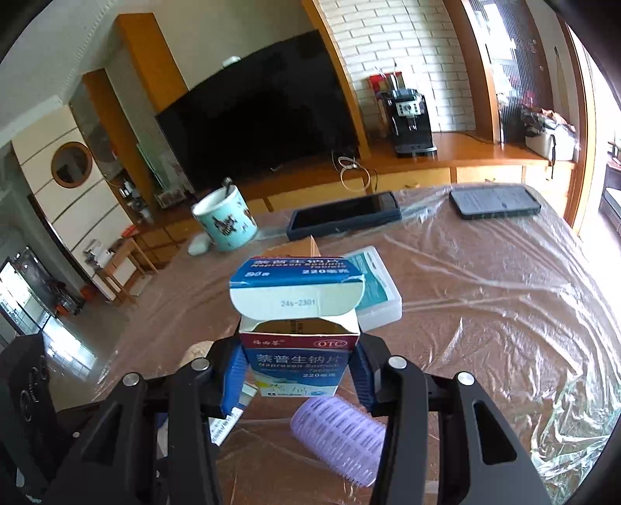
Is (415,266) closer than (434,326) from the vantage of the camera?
No

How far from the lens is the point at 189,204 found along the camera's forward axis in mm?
1819

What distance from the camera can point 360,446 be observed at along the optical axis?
10.3 cm

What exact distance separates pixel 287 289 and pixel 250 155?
1.497m

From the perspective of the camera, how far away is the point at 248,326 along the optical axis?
0.087 meters

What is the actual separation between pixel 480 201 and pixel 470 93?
153.3 cm

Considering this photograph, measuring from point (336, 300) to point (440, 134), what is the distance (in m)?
1.676

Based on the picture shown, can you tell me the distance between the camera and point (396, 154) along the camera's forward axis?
1.114m

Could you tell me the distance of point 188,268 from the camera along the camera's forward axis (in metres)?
0.392

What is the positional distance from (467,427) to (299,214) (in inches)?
13.47

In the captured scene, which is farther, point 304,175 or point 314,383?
point 304,175

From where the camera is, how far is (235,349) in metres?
0.086

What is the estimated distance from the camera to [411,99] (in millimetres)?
885

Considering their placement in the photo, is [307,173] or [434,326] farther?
[307,173]

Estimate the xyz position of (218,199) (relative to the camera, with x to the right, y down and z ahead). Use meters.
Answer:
(-0.142, -0.109, 0.400)

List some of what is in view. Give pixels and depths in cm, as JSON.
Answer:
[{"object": "blue-and-white open-flapped medicine carton", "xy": [296, 349], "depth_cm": 9.1}]

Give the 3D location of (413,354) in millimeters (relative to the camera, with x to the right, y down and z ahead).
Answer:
(91, 74, 164)

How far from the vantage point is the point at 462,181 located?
959 millimetres
